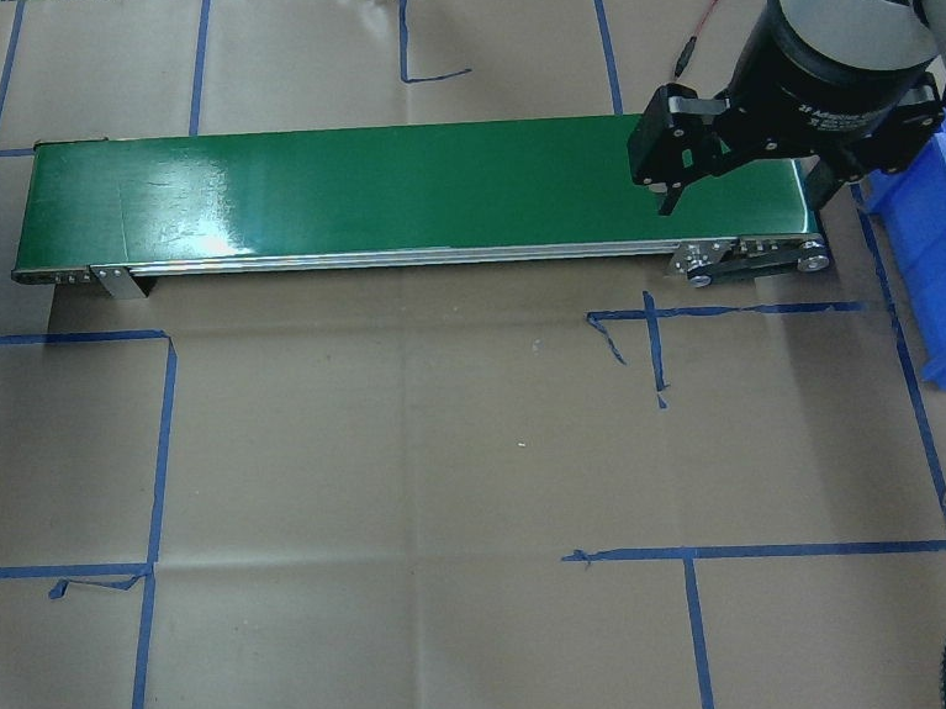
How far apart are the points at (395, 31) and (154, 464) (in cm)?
58.5
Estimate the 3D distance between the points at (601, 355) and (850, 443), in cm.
24.1
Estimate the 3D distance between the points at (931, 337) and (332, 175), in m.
0.61
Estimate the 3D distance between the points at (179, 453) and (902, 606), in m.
0.67
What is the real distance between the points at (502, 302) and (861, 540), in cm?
39.5
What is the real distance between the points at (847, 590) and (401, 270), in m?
0.51
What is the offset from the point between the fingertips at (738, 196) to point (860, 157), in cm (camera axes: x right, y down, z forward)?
4.8, -1.4, -5.1
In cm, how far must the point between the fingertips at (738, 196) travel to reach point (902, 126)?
10.4
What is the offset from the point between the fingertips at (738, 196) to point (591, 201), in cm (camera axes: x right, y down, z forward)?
-1.7, -4.7, 32.0
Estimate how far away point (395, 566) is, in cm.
78.3
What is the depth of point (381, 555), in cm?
79.2
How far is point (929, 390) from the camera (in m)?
0.83
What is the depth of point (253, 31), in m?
1.06
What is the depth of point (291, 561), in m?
0.80
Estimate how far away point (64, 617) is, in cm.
78.1
